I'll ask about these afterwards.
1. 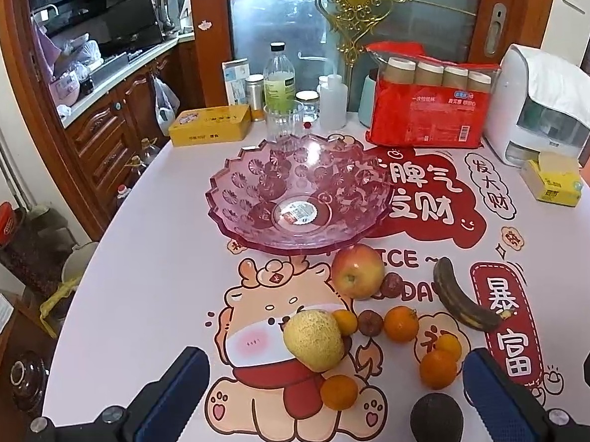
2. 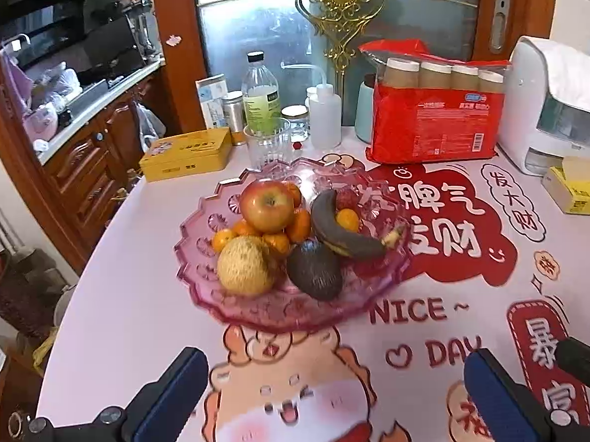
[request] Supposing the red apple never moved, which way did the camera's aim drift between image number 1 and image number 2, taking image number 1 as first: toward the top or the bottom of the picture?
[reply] the bottom
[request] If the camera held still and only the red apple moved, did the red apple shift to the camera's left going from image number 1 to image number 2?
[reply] yes
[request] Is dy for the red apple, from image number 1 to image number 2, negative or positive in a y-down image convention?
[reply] negative
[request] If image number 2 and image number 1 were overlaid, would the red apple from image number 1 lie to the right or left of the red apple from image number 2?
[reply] right
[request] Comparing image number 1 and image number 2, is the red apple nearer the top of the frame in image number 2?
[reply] yes
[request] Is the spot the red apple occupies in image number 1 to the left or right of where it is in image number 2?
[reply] right
